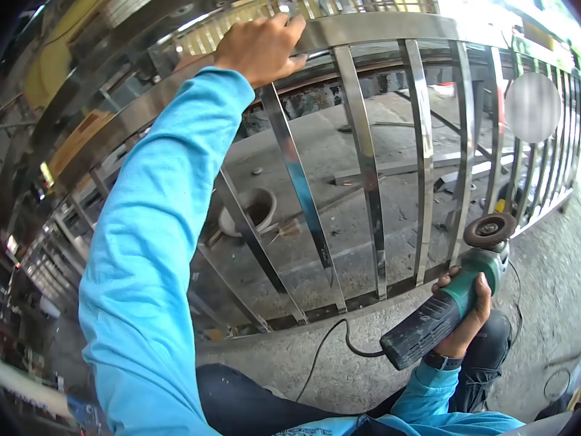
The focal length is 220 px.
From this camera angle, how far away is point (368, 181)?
38.1cm

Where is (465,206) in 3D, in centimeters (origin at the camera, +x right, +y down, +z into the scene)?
(42.2, -2.8, 41.9)

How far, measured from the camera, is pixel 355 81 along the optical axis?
281mm

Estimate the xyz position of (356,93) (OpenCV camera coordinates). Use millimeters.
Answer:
(100, -189, 292)

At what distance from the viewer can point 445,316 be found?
21.0cm

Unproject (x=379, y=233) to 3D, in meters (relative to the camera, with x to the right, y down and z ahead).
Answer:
(0.190, 0.033, 0.453)

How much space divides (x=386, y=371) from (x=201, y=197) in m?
0.76

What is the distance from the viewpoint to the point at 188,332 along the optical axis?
18.7 centimetres

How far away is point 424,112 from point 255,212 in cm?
90.5

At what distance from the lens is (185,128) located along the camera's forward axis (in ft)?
0.57

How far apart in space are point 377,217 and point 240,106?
0.33 m

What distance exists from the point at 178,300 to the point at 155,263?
1.68 inches

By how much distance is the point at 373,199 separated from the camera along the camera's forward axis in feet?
1.32

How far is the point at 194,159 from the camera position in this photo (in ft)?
0.64

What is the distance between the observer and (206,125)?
7.30 inches

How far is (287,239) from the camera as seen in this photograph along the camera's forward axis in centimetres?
106.1

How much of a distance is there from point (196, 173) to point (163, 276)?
0.10 m
